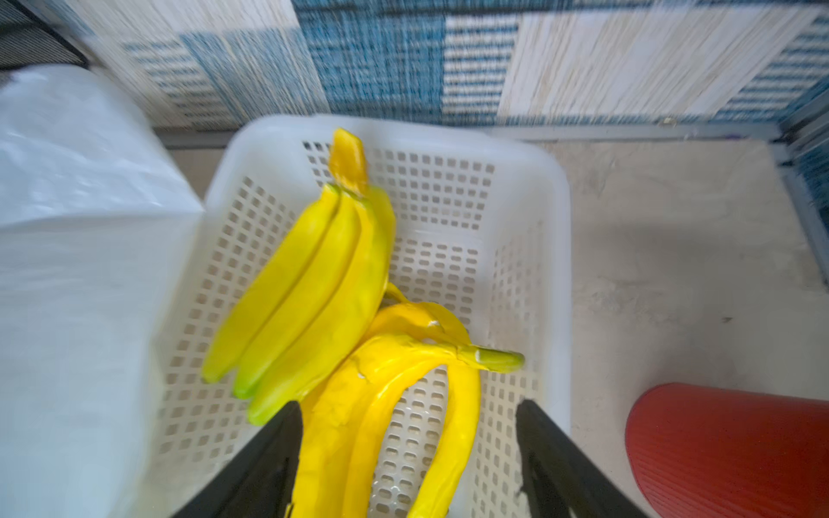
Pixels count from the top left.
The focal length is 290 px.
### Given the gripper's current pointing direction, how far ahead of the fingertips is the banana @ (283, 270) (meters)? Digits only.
0.154

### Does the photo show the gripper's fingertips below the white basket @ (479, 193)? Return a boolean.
True

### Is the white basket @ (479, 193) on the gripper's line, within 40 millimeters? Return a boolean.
False

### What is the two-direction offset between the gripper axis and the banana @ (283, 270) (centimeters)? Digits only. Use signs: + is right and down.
[-11.0, 3.3]

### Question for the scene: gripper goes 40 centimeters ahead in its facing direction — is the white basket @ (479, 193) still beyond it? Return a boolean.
False

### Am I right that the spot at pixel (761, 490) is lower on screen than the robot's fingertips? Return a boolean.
True

